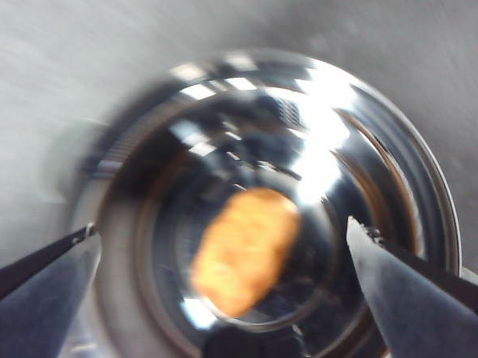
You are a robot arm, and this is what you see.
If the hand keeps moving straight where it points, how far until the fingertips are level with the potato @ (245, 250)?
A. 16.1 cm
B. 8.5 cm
B. 8.5 cm
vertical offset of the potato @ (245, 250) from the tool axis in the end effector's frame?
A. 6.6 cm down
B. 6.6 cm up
A. 6.6 cm down
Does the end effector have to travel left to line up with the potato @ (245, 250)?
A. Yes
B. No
B. No
